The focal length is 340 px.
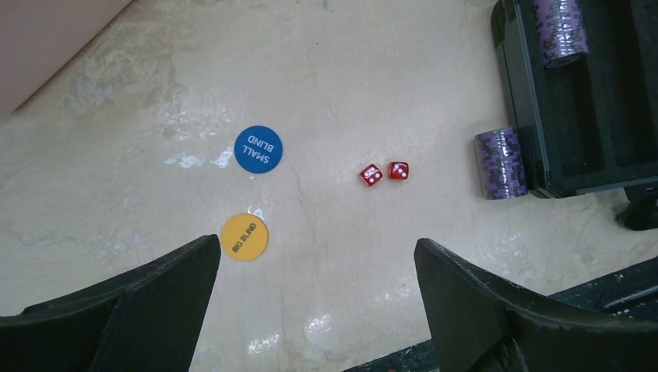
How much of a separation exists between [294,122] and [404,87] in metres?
0.122

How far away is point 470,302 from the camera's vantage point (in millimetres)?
89

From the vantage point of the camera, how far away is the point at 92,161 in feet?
1.112

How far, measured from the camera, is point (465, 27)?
357 millimetres

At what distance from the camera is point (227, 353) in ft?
1.122

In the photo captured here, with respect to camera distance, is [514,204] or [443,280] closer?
[443,280]

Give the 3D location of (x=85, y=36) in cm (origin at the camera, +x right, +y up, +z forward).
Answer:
(-24.2, 14.8, 32.3)

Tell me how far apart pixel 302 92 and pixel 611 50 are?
0.313 meters

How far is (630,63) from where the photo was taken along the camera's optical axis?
0.320 m

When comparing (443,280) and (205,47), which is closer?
(443,280)

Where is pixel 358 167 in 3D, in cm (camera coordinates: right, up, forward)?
(2.6, 2.1, 35.0)

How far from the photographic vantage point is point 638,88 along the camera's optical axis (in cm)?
31.7

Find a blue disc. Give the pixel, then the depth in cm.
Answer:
(258,148), 34.2 cm

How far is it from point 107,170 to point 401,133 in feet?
1.003

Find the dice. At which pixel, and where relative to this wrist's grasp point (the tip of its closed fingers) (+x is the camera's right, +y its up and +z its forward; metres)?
[399,170], offset (0.074, 0.041, 0.186)

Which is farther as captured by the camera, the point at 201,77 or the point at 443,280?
the point at 201,77

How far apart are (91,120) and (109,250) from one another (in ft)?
0.442

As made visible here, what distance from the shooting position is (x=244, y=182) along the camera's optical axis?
0.345 metres

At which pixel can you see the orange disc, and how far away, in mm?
(243,235), 341 mm

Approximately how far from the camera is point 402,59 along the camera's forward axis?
1.161 feet
